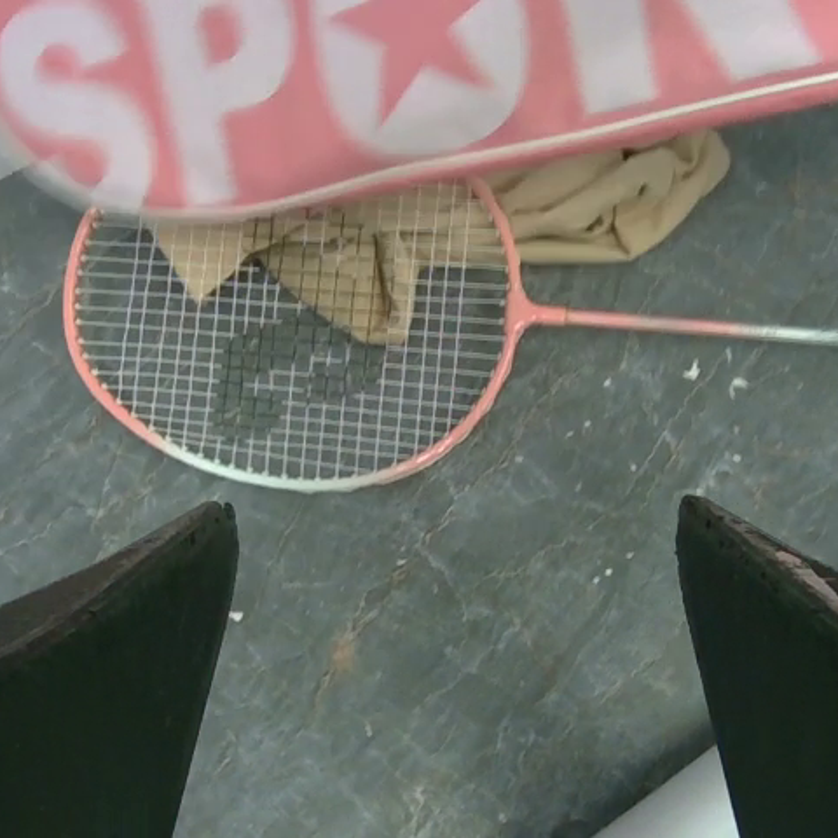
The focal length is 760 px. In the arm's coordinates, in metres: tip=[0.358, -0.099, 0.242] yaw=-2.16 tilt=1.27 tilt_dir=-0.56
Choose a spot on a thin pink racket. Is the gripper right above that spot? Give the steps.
Thin pink racket: at (301, 409)
Spot straight below the gripper: (495, 640)
Offset right in the image: about -0.102 m
Offset up in the image: about 0.120 m
Image right, in the arm's axes = (cos(yaw), sin(yaw)) = (cos(-2.16), sin(-2.16)) = (-0.556, -0.831)
Image up, in the arm's axes = (-sin(yaw), cos(yaw)) = (0.831, -0.556)
Move = offset right * image right + offset up * image up = -0.102 * (-0.556, -0.831) + 0.120 * (0.831, -0.556) = (0.156, 0.018) m
New position = tip + move = (0.358, -0.099) + (0.156, 0.018) = (0.514, -0.081) m
Length of the move = sqrt(0.156^2 + 0.018^2) = 0.157 m
Lined up (within 0.02 m)? 0.157 >= 0.02, so no
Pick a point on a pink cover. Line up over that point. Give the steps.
Pink cover: at (203, 109)
Spot straight below the gripper: (495, 640)
Offset right in the image: about -0.126 m
Offset up in the image: about 0.225 m
Image right, in the arm's axes = (cos(yaw), sin(yaw)) = (cos(-2.16), sin(-2.16)) = (-0.556, -0.831)
Image up, in the arm's axes = (-sin(yaw), cos(yaw)) = (0.831, -0.556)
Move = offset right * image right + offset up * image up = -0.126 * (-0.556, -0.831) + 0.225 * (0.831, -0.556) = (0.257, -0.020) m
New position = tip + move = (0.358, -0.099) + (0.257, -0.020) = (0.615, -0.119) m
Length of the move = sqrt(0.257^2 + (-0.020)^2) = 0.258 m
Lined up before the move (within 0.02 m)? 0.258 >= 0.02, so no
